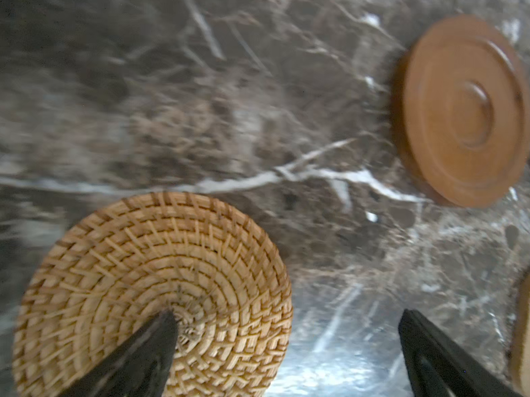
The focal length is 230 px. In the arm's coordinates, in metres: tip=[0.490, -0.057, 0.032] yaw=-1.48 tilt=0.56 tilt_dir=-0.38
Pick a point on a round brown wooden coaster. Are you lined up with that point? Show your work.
Round brown wooden coaster: at (461, 106)
Going straight down, the gripper lands at: (279, 312)
Error right in the image ≈ 0.121 m
Error up in the image ≈ 0.104 m
Image right, in the arm's axes = (cos(yaw), sin(yaw)) = (cos(-1.48), sin(-1.48)) = (0.091, -0.996)
Image up, in the arm's axes = (-sin(yaw), cos(yaw)) = (0.996, 0.091)
Move = error right × image right + error up × image up = 0.121 × (0.091, -0.996) + 0.104 × (0.996, 0.091) = (0.115, -0.111) m
Target = tip + move = (0.490, -0.057) + (0.115, -0.111) = (0.605, -0.168) m
Length of the move = √(0.115² + (-0.111)²) = 0.160 m
Lined up (within 0.02 m)? 0.160 ≥ 0.02, so no
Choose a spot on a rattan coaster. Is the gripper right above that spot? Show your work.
Rattan coaster: at (162, 251)
Going straight down, the gripper lands at: (279, 312)
Error right in the image ≈ -0.049 m
Error up in the image ≈ 0.030 m
Image right, in the arm's axes = (cos(yaw), sin(yaw)) = (cos(-1.48), sin(-1.48)) = (0.091, -0.996)
Image up, in the arm's axes = (-sin(yaw), cos(yaw)) = (0.996, 0.091)
Move = error right × image right + error up × image up = -0.049 × (0.091, -0.996) + 0.030 × (0.996, 0.091) = (0.025, 0.052) m
Target = tip + move = (0.490, -0.057) + (0.025, 0.052) = (0.515, -0.005) m
Length of the move = √(0.025² + 0.052²) = 0.058 m
Lined up (within 0.02 m)? 0.058 ≥ 0.02, so no
